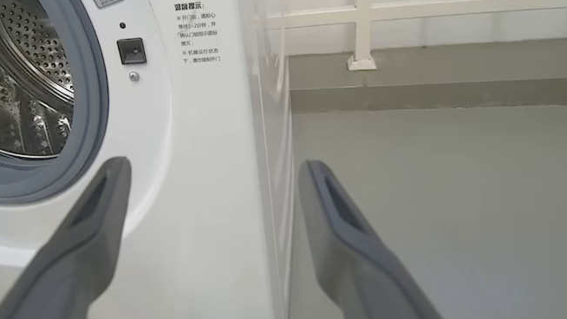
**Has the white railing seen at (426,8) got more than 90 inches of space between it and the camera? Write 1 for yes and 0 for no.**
0

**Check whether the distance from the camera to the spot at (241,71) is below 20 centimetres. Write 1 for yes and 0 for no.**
0

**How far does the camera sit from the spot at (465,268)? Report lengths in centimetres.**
68.7 centimetres

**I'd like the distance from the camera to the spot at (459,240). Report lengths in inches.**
28.8 inches

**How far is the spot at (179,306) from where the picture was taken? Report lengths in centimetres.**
45.7 centimetres

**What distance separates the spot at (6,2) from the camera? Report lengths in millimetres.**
597 millimetres

